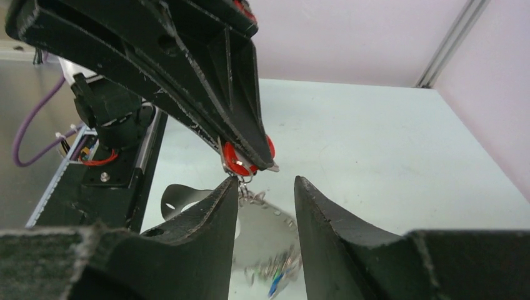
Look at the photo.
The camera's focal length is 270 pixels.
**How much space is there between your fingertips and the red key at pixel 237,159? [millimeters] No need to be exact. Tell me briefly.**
Straight-line range from the fingertips to the red key at pixel 237,159: 21 mm.

